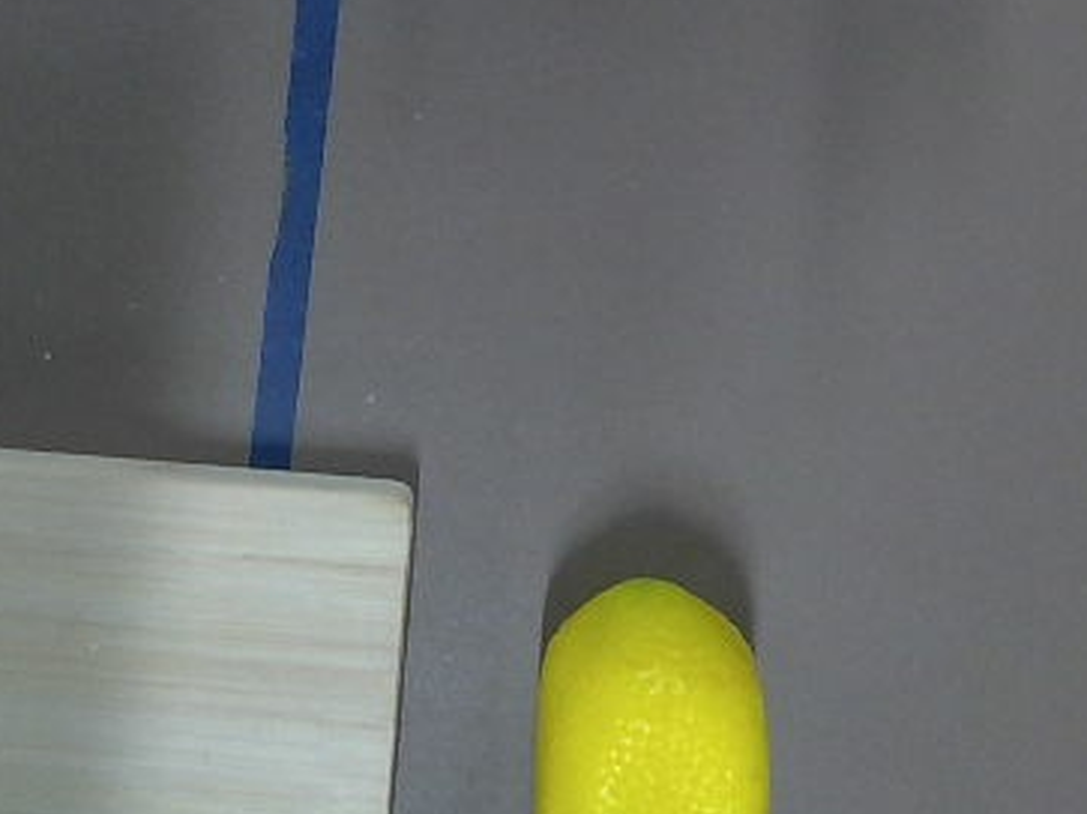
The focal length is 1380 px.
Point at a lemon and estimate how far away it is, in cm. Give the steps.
Pixel: (657, 770)
Opposite edges: (537, 773), (768, 773)
Size in pixels = 768 - 537 = 231 px
Physical size: about 5.0 cm
Distance from the camera = focal length * physical size / size in pixels = 1380 * 5.0 / 231 = 29.9 cm
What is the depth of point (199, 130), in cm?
32.6
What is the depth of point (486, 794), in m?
0.340
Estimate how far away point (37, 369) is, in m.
0.329
